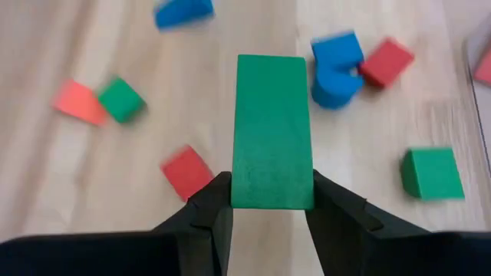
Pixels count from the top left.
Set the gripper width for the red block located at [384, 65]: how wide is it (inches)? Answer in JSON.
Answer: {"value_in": 1.1}
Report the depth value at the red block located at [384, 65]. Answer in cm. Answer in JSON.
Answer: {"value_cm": 20.6}
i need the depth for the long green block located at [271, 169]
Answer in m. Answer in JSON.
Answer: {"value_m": 0.092}
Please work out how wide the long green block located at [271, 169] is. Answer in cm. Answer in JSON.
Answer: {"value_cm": 2.9}
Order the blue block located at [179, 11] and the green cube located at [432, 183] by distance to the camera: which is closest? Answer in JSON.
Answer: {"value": "green cube"}
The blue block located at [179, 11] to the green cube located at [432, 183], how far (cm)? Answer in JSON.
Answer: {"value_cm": 27.2}
